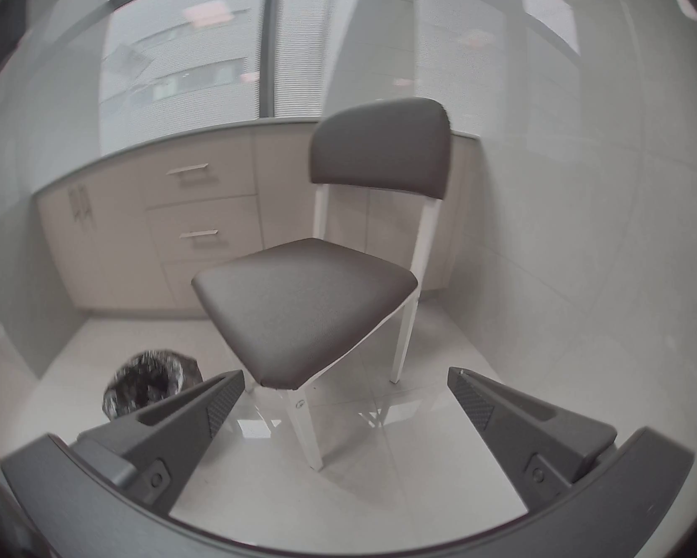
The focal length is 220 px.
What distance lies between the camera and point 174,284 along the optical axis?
74.7 cm

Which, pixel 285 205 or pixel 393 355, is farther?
pixel 393 355

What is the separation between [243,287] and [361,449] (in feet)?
1.732

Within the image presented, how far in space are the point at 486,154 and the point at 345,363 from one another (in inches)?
36.05

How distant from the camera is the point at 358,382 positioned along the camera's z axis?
706 mm

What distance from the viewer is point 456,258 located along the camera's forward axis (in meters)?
0.905

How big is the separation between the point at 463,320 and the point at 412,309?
1.756ft

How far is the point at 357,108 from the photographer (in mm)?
426

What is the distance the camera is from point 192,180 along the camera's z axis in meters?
0.571

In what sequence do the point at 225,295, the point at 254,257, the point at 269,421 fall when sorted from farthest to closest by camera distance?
1. the point at 269,421
2. the point at 254,257
3. the point at 225,295

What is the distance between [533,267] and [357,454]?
28.63 inches

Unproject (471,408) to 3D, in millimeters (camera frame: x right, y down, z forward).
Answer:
(46, 49, 68)

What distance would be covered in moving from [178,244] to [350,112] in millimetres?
740

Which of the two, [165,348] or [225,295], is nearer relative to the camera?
[225,295]

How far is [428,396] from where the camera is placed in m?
0.649

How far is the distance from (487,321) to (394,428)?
51.9cm

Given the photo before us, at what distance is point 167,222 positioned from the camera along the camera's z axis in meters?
0.619

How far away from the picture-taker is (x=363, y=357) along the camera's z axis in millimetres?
798

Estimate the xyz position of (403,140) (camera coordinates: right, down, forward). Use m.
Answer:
(0.112, -0.273, 0.375)

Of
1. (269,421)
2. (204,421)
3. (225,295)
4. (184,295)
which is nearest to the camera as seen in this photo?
(204,421)

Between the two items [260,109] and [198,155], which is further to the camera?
[260,109]

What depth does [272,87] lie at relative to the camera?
777 mm

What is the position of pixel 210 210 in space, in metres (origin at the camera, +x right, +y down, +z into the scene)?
(-0.471, -0.229, 0.636)
